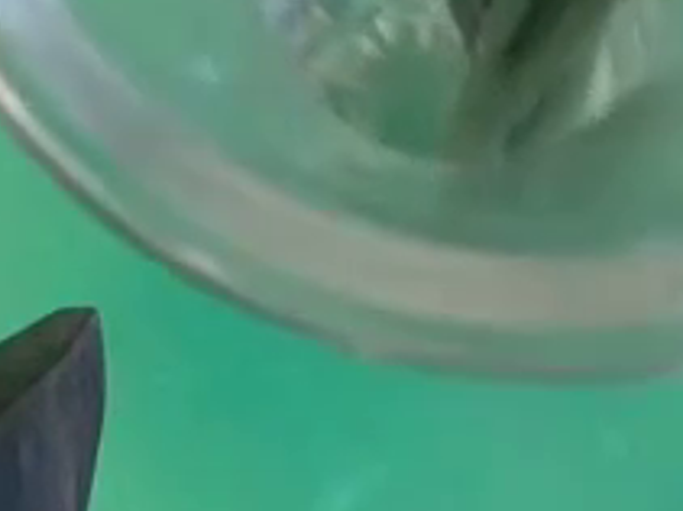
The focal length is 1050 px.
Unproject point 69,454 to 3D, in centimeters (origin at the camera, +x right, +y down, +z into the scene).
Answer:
(-2.4, 1.7, 9.4)

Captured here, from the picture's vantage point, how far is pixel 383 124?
0.563 ft

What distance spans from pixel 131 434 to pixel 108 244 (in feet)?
0.110

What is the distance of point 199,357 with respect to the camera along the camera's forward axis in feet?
0.601

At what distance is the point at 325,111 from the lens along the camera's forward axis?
0.173m

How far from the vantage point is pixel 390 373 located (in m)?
0.182

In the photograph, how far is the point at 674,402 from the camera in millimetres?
180

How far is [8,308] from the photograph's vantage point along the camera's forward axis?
18.4cm

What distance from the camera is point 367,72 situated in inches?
6.69

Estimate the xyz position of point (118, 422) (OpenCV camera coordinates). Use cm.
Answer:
(-3.9, 2.9, 18.5)

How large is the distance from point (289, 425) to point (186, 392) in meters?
0.019

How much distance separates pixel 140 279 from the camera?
0.182m

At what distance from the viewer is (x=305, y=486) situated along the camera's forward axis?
185 mm

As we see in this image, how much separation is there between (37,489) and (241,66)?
0.103m

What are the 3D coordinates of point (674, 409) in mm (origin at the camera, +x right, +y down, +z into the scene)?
(56, 26, 180)
